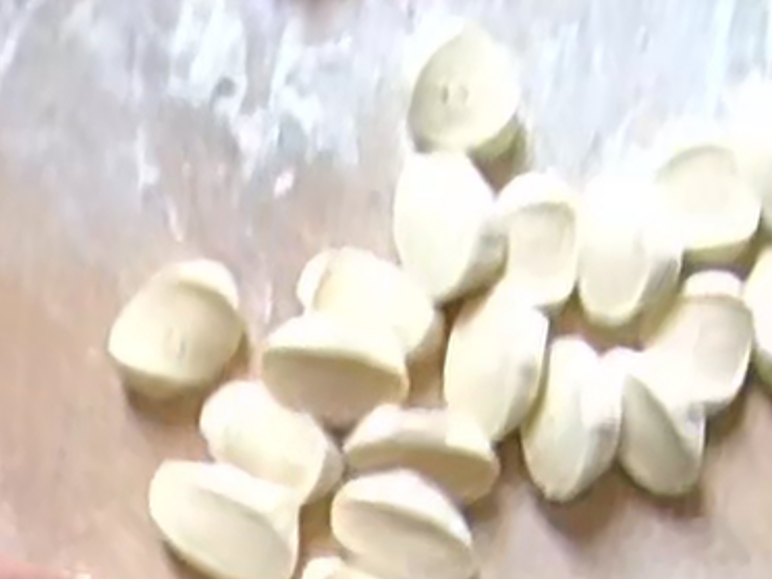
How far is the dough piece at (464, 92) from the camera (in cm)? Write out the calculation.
Edges: (473, 25), (474, 158)
Actual span ~ 3.3 cm
Span in the image = sqrt((474 - 473)**2 + (158 - 25)**2) = 133 px
Focal length ~ 1590 px
Distance from the camera = focal length * actual span / span in the image = 1590 * 3.3 / 133 = 39.5 cm
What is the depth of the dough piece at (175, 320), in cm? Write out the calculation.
Edges: (178, 260), (178, 395)
Actual span ~ 3.3 cm
Span in the image = 395 - 260 = 135 px
Distance from the camera = focal length * actual span / span in the image = 1590 * 3.3 / 135 = 38.9 cm
